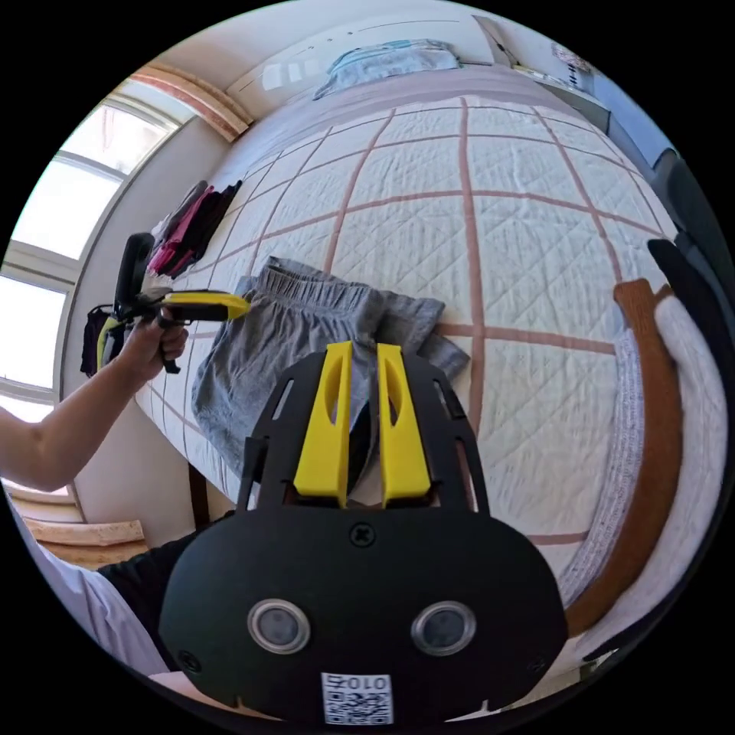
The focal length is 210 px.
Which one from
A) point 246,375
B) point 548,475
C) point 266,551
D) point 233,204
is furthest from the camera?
point 233,204

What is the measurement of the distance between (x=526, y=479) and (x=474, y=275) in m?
0.22

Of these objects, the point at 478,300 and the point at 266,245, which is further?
the point at 266,245

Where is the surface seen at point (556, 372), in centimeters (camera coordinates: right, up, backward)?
(18.6, 0.4, -16.2)

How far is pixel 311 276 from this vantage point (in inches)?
10.88

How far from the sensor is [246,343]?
299 mm

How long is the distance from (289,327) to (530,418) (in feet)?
1.00

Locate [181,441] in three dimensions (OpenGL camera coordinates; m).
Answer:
(-0.507, -0.175, -0.430)

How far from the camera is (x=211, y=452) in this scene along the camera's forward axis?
35.1 centimetres

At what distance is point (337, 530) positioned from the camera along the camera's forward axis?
0.150ft

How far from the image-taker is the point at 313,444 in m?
0.07

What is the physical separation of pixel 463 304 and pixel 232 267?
48.7 centimetres

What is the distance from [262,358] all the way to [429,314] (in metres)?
0.23

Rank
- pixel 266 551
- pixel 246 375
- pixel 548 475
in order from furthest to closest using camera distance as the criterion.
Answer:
pixel 246 375 > pixel 548 475 > pixel 266 551

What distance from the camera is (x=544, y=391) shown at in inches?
6.53

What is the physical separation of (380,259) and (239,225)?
483 mm

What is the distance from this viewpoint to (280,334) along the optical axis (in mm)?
282

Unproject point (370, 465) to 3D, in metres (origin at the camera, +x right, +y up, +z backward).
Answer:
(0.002, -0.098, -0.223)

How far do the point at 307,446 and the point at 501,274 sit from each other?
24.6 centimetres

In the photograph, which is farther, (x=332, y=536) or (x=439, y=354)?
(x=439, y=354)

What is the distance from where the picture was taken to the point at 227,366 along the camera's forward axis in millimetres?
321

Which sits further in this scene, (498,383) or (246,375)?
(246,375)

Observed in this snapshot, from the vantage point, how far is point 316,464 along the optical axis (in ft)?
0.22
